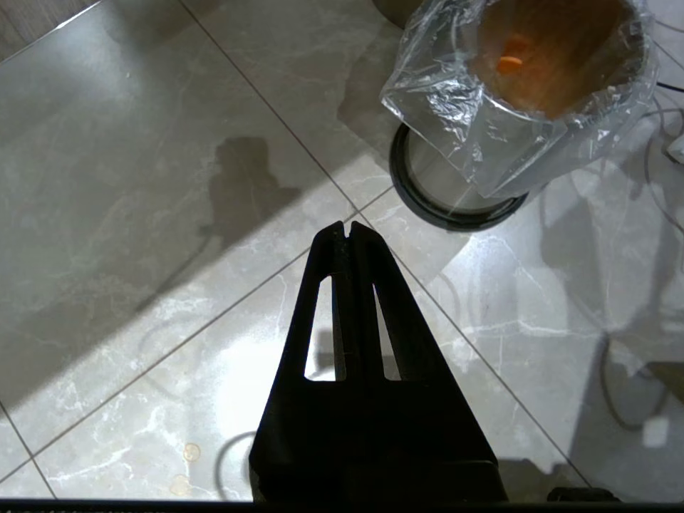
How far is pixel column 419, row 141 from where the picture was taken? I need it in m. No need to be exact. 0.70 m.
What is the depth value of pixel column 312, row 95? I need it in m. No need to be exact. 0.80 m.
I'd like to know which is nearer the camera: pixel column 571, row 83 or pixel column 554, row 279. Pixel column 571, row 83.
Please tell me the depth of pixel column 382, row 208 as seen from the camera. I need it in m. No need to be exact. 0.75 m.
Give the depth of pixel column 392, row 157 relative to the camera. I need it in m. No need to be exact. 0.76 m.
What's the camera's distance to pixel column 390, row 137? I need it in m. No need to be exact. 0.79 m.
